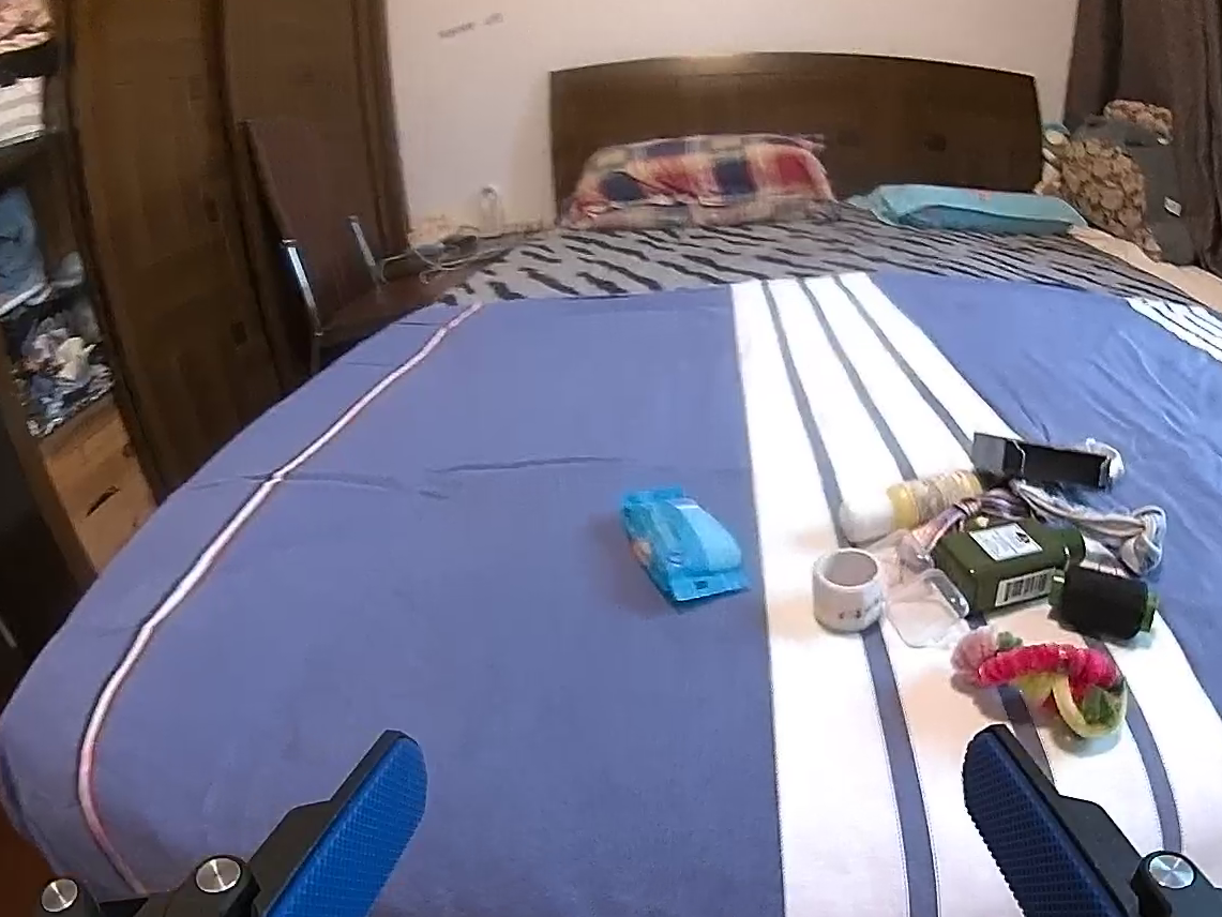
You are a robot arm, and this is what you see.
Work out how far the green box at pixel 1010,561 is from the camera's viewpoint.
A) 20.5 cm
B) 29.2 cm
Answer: B)
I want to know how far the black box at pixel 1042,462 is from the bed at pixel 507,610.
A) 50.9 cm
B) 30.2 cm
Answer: B)
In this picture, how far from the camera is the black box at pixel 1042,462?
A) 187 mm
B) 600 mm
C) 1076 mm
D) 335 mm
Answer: D)
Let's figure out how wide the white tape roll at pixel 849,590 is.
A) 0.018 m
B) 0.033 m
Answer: B)
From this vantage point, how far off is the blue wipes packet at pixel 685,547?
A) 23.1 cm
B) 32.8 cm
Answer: B)
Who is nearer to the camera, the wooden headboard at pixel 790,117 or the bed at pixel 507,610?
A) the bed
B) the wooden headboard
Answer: A)
